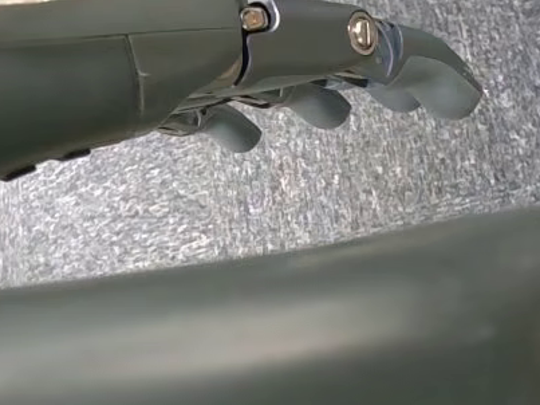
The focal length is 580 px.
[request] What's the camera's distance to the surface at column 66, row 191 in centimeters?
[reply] ~113.4cm
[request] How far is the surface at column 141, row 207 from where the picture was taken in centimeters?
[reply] ~100.2cm
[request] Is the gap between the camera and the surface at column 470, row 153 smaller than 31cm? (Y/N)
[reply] N
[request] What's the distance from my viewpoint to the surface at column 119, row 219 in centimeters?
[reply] ~103.1cm
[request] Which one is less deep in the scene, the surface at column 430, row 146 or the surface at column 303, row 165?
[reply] the surface at column 430, row 146
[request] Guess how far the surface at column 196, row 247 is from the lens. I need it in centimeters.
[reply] ~91.1cm
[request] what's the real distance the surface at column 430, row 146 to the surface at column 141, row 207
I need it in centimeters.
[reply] ~51.4cm
